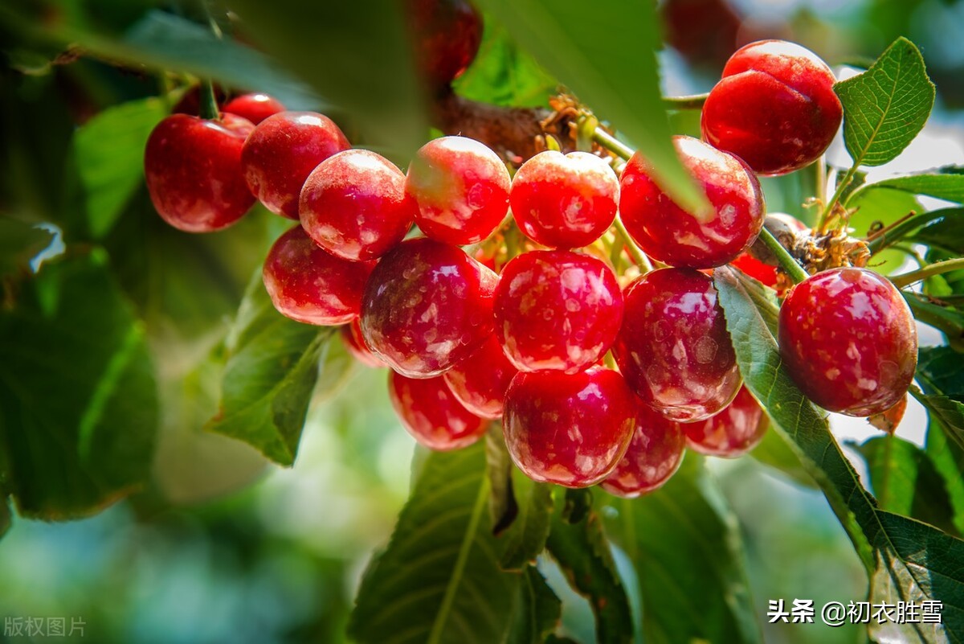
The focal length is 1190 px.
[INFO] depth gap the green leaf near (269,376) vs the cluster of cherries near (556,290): 70 millimeters
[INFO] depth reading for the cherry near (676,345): 174 millimeters
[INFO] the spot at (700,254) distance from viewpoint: 177 millimeters
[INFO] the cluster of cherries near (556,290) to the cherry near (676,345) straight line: 20 millimeters
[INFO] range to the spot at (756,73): 195 millimeters
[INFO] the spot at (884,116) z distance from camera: 199 millimeters
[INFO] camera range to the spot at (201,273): 301 millimeters
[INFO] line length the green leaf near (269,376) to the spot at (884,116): 127 millimeters
